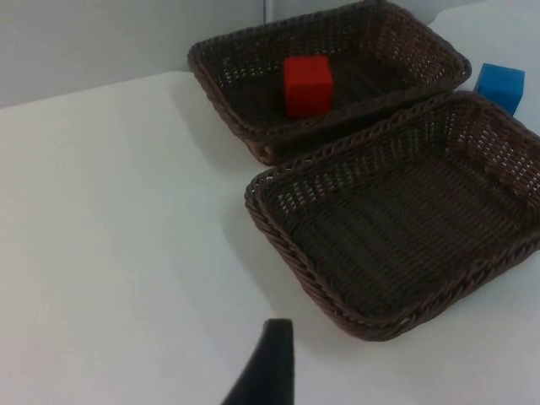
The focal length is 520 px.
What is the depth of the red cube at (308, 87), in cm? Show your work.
True span ≈ 5.3 cm
Opposite edges: (284, 87), (332, 87)
Span in the image = 332 − 284 = 48 px
Distance from the camera = focal length × true span / span in the image = 520 × 5.3 / 48 = 57.4 cm
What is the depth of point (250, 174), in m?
0.57
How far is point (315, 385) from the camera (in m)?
0.42
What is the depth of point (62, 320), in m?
0.46
